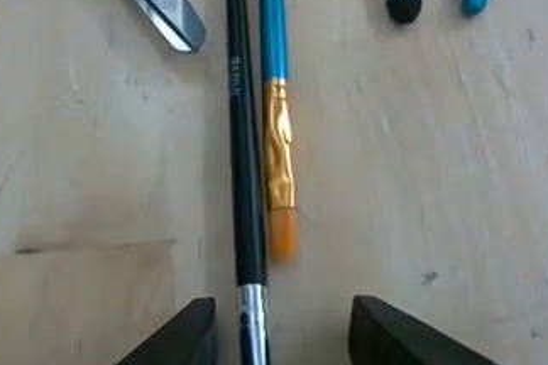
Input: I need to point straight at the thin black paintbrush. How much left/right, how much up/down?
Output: left 9 millimeters / up 30 millimeters
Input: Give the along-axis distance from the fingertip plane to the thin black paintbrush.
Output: roughly 24 millimeters
